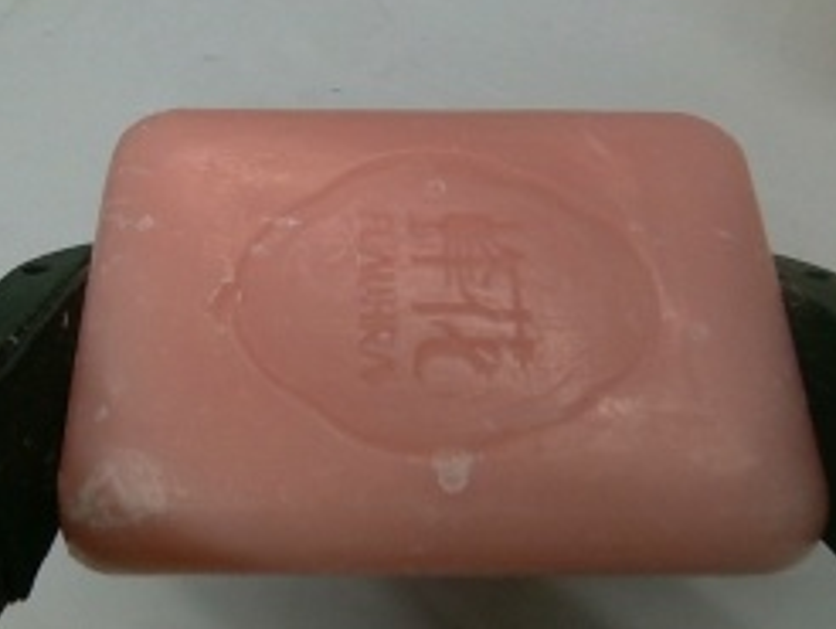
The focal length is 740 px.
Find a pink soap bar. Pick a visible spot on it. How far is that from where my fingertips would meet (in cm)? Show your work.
Where the fingertips would meet: pixel (410, 314), depth ≈ 11.2 cm
Pink soap bar: pixel (436, 351), depth ≈ 7.5 cm
Forward = object depth - fingertip depth = 7.5 - 11.2 = -3.7 cm
Right of the fingertips ≈ 0.0 cm
Down from the fingertips ≈ 0.1 cm
Total distance = sqrt(forward^2 + right^2 + down^2) = sqrt((-3.7)^2 + 0.0^2 + 0.1^2) = 3.7 cm
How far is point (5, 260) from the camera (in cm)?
17.3
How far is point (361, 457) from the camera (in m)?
0.071
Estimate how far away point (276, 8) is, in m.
0.198
